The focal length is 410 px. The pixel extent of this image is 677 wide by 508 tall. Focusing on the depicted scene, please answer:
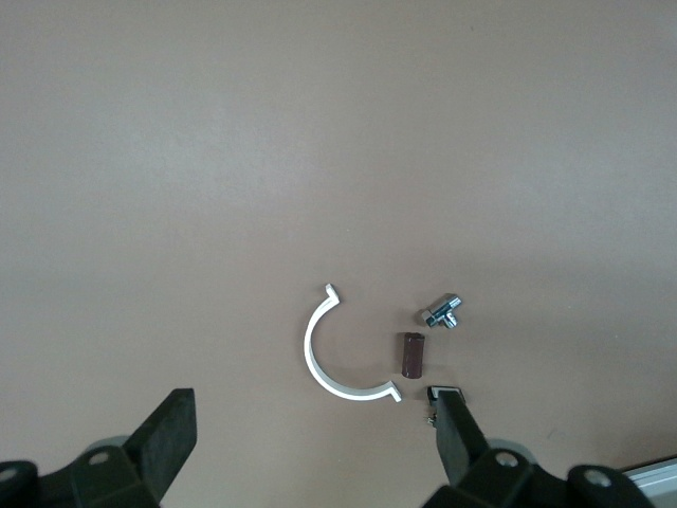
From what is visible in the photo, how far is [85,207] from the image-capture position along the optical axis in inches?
23.20

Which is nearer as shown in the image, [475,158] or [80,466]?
[80,466]

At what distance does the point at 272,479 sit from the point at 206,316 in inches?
10.98

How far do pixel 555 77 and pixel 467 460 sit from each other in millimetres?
595

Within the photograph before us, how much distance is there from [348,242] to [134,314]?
33.7cm

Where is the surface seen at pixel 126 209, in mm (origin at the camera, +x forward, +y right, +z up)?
(589, -311, 71)

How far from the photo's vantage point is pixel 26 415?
2.079ft

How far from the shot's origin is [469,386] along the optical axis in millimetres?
615

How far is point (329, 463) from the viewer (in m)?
0.635

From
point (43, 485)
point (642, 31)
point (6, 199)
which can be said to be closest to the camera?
point (43, 485)

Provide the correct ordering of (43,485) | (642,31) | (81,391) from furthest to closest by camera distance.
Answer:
(81,391) → (642,31) → (43,485)

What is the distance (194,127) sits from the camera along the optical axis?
22.51 inches

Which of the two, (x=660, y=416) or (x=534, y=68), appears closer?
(x=534, y=68)

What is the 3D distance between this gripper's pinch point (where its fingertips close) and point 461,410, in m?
0.060

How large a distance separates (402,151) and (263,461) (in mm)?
514

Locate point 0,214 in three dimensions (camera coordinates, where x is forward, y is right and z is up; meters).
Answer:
(0.592, -0.497, 0.064)

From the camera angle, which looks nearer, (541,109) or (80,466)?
(80,466)

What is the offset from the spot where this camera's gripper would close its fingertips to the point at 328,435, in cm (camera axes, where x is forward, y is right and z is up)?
(46.5, -1.0, -21.0)

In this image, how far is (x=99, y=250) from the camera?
23.53 inches

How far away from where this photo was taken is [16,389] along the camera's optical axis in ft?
2.061

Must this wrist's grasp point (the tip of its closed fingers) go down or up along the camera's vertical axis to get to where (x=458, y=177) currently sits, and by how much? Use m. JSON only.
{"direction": "up", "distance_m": 0.176}

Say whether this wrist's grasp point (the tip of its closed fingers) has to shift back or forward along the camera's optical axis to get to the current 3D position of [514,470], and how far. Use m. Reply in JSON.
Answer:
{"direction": "back", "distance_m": 0.064}

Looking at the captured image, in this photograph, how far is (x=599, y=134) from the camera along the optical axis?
564 millimetres

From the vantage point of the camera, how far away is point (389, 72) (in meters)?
0.558

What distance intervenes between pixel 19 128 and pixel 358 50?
0.489 m

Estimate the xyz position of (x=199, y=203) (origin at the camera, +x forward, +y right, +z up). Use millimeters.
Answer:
(586, -204, 78)

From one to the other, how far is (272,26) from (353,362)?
0.487 meters
